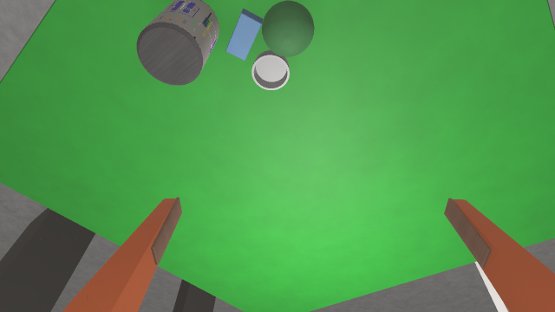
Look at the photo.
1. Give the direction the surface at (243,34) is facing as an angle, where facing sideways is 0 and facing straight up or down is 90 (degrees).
90°
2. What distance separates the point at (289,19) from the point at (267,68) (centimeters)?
11.1 centimeters
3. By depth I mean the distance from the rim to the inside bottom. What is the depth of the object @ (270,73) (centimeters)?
1.8 centimeters
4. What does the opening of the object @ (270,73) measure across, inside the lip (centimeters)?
4.9 centimeters
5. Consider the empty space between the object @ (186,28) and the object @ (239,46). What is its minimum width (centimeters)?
1.6 centimeters
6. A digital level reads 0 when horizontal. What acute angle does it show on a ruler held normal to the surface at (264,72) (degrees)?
89°
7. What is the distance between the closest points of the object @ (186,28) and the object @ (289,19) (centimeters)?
6.2 centimeters
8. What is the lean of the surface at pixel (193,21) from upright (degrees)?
0°
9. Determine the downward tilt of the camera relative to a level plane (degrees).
49°
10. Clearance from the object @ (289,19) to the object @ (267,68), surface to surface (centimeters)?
1.2 centimeters
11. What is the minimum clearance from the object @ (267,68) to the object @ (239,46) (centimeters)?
1.3 centimeters
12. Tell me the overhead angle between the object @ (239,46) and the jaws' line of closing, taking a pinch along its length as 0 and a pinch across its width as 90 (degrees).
62°
